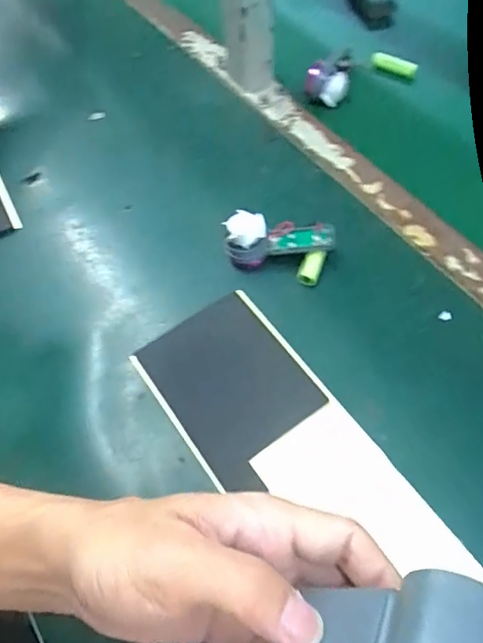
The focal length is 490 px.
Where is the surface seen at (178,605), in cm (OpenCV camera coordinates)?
(-2.3, 10.3, 18.0)

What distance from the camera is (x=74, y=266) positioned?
45.1 cm

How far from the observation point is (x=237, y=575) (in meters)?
0.178

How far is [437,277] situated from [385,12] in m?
0.396

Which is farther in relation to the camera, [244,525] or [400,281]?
[400,281]

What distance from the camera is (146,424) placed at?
37.4cm

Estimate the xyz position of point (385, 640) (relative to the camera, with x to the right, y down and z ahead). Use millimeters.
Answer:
(49, 109, 168)

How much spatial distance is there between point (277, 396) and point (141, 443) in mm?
108

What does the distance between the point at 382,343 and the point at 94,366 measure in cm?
23.1

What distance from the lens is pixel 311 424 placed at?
14.15 inches

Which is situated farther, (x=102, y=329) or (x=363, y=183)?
(x=363, y=183)

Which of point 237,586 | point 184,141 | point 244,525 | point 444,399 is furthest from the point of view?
point 184,141

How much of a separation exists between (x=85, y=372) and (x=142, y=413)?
6.0cm

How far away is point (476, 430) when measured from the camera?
0.350 m

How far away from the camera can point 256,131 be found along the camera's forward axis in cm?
51.6

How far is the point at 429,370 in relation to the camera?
37.7cm

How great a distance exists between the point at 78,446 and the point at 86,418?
0.021 meters

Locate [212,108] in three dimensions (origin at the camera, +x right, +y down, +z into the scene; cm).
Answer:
(-3.2, -23.5, 54.6)

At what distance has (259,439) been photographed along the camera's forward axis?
36.0 centimetres

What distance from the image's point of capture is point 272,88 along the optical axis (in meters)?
0.546

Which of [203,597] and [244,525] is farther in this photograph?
[244,525]

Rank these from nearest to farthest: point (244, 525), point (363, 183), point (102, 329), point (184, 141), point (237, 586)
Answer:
1. point (237, 586)
2. point (244, 525)
3. point (102, 329)
4. point (363, 183)
5. point (184, 141)

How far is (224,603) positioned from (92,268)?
0.338 metres
